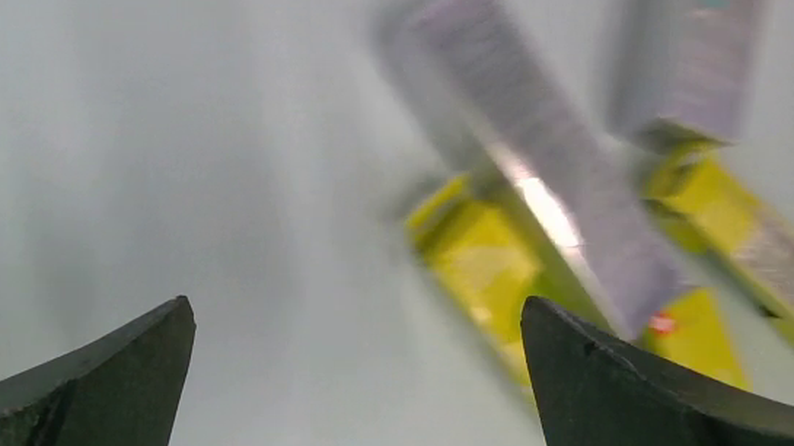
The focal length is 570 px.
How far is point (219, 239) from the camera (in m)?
0.25
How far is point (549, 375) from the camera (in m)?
0.13
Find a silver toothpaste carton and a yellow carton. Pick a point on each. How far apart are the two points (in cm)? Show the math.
Silver toothpaste carton: pixel (692, 40), depth ≈ 27.1 cm
Yellow carton: pixel (701, 204), depth ≈ 26.1 cm
Gap in the image plane ≈ 8.0 cm
Depth gap = 27.1 - 26.1 = 1.0 cm
Straight-line distance = sqrt(gap in the image plane^2 + depth gap^2) = sqrt(8.0^2 + 1.0^2) = 8.1 cm
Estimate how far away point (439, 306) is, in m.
0.27
